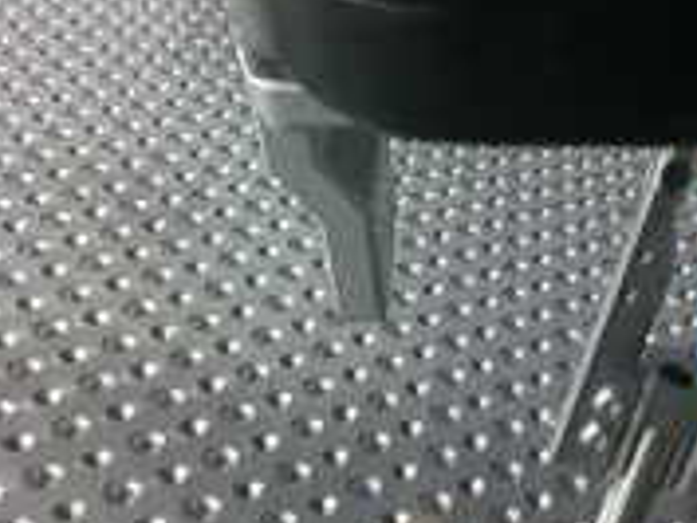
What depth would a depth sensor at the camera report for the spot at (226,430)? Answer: 34.6 centimeters
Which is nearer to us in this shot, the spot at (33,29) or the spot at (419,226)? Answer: the spot at (419,226)
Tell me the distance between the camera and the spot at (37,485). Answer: 32.2 centimeters
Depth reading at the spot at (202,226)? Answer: 43.7 centimeters
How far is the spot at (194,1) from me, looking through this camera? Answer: 62.5 centimeters
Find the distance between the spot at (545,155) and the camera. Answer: 54.7 centimeters
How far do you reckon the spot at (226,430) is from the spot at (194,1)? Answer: 33.6 centimeters
